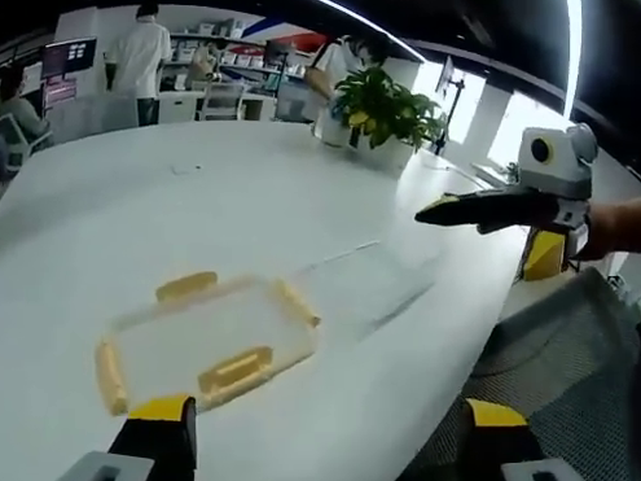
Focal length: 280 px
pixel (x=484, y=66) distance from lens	401.4 centimeters
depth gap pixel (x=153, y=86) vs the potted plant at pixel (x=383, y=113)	127.9 centimeters
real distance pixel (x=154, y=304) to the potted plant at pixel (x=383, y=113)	78.0 centimeters
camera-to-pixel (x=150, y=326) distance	20.4 centimeters
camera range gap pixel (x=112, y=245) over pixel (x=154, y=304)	5.0 centimeters
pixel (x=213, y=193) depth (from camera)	44.8 centimeters
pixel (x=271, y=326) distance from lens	24.3 centimeters
